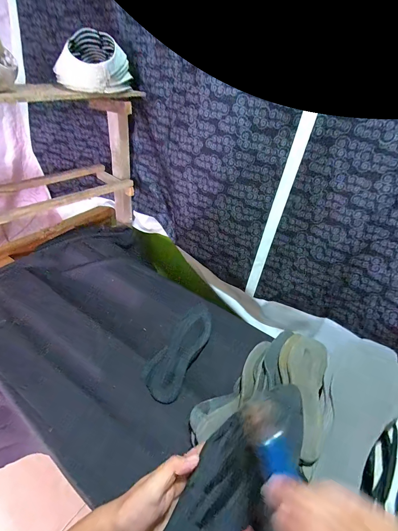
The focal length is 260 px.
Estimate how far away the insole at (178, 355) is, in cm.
58.4
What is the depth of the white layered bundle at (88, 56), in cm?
61.1
